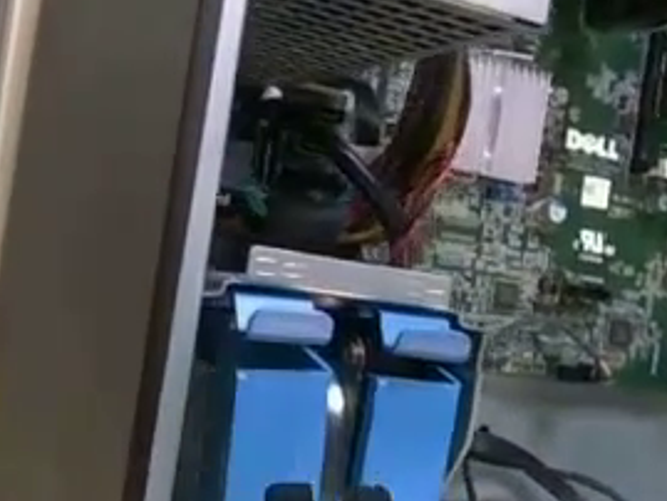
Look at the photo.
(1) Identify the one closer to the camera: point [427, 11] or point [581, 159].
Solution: Point [427, 11].
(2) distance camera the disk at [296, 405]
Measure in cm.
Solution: About 18.3 cm.
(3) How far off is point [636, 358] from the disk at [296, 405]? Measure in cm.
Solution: About 25.8 cm.
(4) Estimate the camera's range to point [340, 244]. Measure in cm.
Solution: About 27.6 cm.
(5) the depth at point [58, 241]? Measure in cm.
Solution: About 23.2 cm.
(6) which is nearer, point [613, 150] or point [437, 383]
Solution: Point [437, 383].
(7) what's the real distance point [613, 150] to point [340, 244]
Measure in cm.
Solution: About 16.4 cm.
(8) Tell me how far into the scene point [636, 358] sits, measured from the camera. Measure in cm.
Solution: About 40.6 cm.
